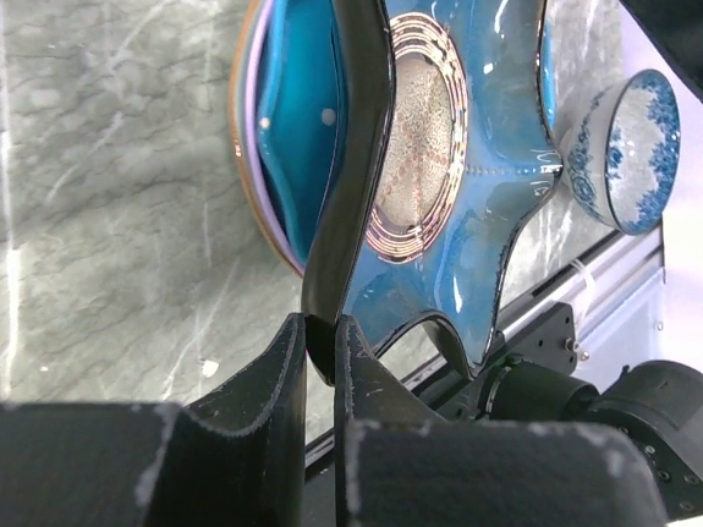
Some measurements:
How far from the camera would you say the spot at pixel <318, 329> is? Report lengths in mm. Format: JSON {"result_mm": 129}
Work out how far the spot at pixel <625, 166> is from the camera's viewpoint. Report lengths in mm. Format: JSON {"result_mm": 404}
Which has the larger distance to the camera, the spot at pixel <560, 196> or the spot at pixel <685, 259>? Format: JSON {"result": "spot at pixel <685, 259>"}
